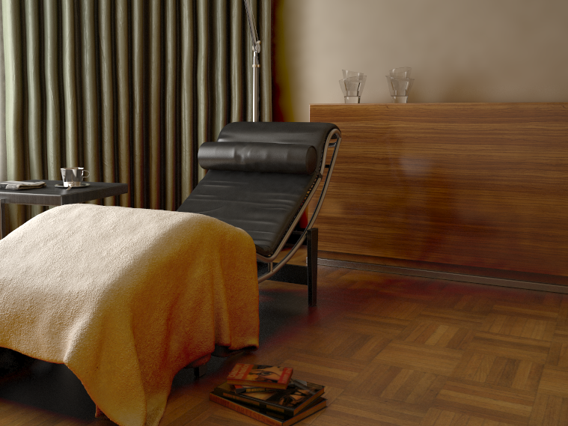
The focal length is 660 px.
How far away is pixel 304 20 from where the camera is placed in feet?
13.3

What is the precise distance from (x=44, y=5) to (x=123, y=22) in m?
0.42

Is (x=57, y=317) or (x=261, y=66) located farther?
(x=261, y=66)

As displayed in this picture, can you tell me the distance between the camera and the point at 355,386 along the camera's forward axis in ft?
6.78

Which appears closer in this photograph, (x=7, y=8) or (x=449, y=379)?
(x=449, y=379)

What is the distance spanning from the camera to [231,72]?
12.8ft

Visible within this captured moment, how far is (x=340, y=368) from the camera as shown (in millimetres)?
2210

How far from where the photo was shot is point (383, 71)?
152 inches

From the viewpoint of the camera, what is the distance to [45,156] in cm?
365

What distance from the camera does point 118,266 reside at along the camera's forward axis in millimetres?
1813

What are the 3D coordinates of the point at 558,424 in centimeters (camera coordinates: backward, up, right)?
(-184, -57, 74)

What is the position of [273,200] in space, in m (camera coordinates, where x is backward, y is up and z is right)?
(-2.85, 0.06, -0.05)

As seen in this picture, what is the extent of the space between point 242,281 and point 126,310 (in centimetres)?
61

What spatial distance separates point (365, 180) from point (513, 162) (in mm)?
748

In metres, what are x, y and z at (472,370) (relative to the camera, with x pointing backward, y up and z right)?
(-2.21, -0.51, 0.61)

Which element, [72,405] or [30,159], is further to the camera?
[30,159]

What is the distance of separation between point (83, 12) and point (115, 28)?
0.64 ft

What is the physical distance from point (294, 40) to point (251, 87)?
17.7 inches

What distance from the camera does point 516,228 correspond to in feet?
10.6

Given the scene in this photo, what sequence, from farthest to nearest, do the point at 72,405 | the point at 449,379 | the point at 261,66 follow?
the point at 261,66 → the point at 449,379 → the point at 72,405

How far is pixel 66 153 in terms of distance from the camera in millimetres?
3616

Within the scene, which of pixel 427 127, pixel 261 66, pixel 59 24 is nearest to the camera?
pixel 427 127

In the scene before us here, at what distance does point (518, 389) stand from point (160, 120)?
8.47ft
